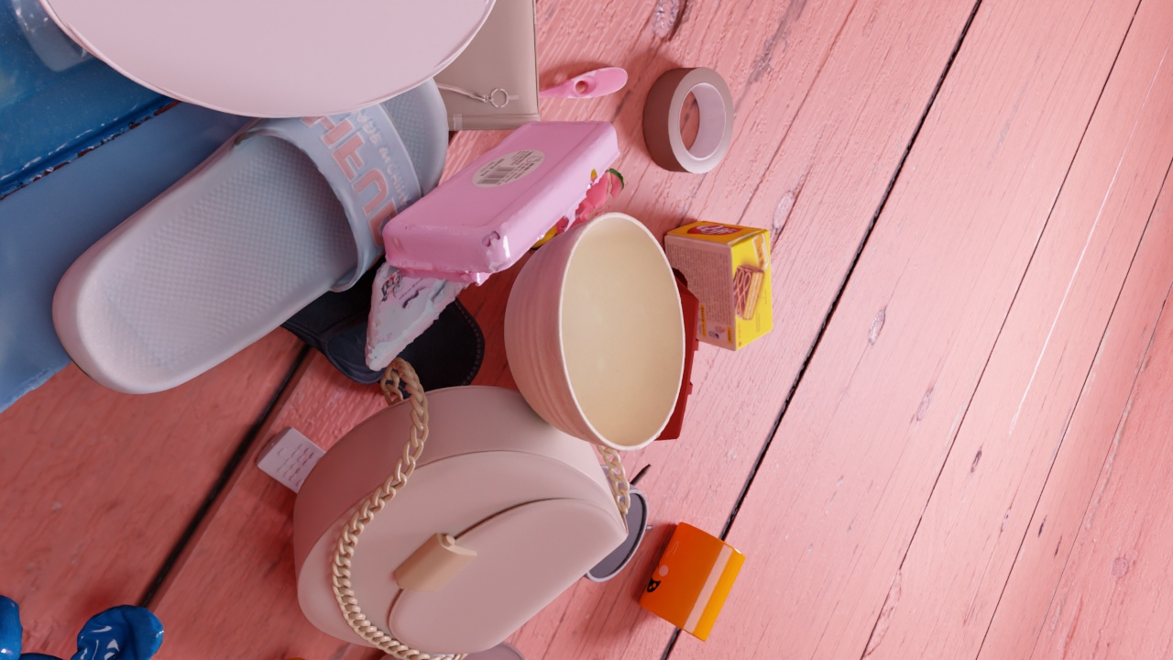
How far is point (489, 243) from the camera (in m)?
0.47
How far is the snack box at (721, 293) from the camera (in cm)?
80.3
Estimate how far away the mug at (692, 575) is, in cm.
89.3
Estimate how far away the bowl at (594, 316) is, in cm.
55.1
